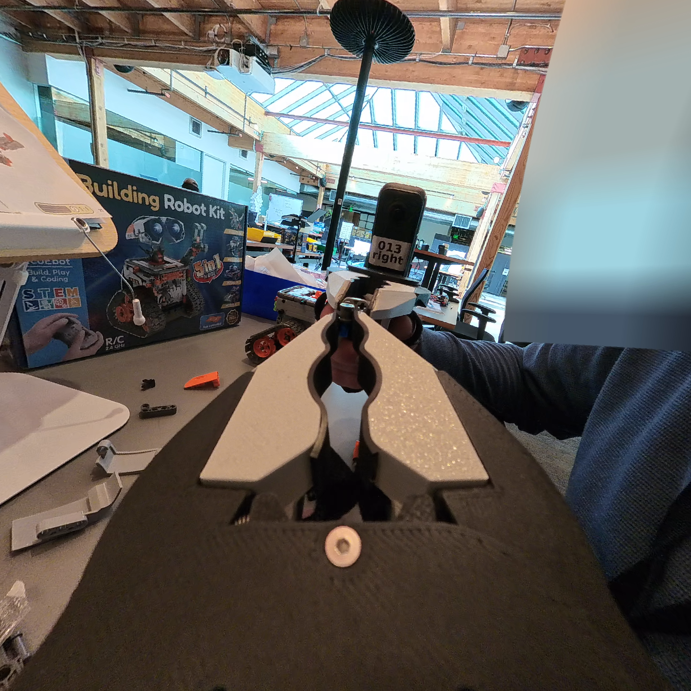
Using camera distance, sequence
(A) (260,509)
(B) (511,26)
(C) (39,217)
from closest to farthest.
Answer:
(A) (260,509), (C) (39,217), (B) (511,26)

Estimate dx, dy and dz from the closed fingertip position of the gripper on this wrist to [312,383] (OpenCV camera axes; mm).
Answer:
(-11, 28, -58)

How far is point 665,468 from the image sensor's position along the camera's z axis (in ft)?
0.62

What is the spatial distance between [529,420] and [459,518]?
16.67 inches

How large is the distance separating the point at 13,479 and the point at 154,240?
304mm

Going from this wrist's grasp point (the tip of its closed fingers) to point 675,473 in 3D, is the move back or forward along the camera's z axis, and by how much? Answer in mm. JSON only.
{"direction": "forward", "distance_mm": 32}

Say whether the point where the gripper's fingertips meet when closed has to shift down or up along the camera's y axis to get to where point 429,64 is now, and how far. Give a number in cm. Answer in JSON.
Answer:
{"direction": "up", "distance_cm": 334.7}

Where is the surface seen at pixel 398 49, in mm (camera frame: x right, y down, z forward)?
(258, -1431, 1400)

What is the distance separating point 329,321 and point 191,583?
9.1cm

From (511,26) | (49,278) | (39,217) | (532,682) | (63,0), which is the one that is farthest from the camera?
(63,0)

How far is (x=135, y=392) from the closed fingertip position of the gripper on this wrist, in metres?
0.31

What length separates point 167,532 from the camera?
5.5 cm

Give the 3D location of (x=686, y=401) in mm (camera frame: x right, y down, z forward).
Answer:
(229, 38, 195)

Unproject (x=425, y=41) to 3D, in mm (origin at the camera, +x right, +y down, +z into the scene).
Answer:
(927, -3500, 3342)

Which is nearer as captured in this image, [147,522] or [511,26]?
[147,522]

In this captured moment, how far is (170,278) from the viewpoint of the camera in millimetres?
431

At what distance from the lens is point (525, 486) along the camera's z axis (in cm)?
6.2

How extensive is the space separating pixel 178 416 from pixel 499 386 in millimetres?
394

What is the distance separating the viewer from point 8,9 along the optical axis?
13.824 ft

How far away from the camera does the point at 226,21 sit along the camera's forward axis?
150.43 inches

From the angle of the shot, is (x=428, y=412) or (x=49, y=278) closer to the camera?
(x=428, y=412)

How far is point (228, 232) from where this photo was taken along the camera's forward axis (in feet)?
1.64

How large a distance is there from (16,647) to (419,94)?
6458mm

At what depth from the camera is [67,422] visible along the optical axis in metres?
0.26

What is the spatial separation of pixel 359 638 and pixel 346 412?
353mm

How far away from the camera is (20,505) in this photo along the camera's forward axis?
7.71 inches

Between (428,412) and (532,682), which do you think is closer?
(532,682)
